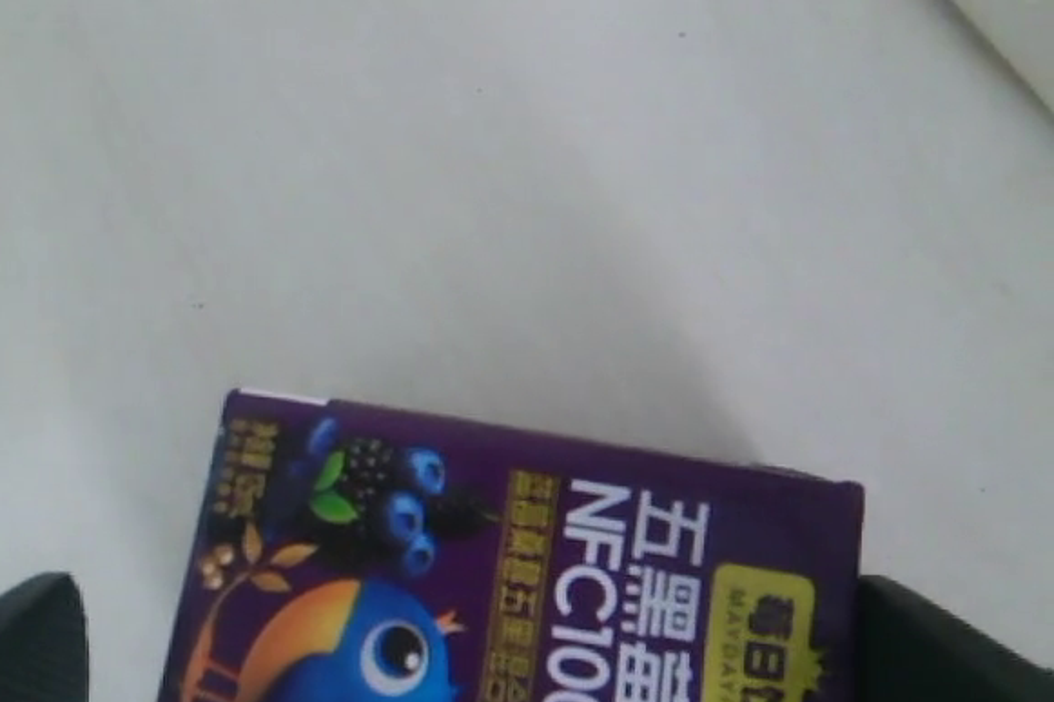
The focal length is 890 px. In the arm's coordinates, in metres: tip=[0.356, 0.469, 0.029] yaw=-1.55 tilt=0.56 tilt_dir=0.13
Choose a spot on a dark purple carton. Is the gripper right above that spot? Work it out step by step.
Dark purple carton: pixel (510, 635)
Spot straight below the gripper: (466, 634)
Gap right in the image ≈ 0.006 m
Gap up in the image ≈ 0.000 m
Image right, in the arm's axes = (cos(yaw), sin(yaw)) = (cos(-1.55), sin(-1.55)) = (0.021, -1.000)
Image up, in the arm's axes = (-sin(yaw), cos(yaw)) = (1.000, 0.021)
Move = gap right × image right + gap up × image up = 0.006 × (0.021, -1.000) + 0.000 × (1.000, 0.021) = (0.000, -0.006) m
Goal = tip + move = (0.356, 0.469) + (0.000, -0.006) = (0.356, 0.463) m
Length of the move = √(0.000² + (-0.006)²) = 0.006 m
Lined up (within 0.02 m)? 0.006 < 0.02, so yes
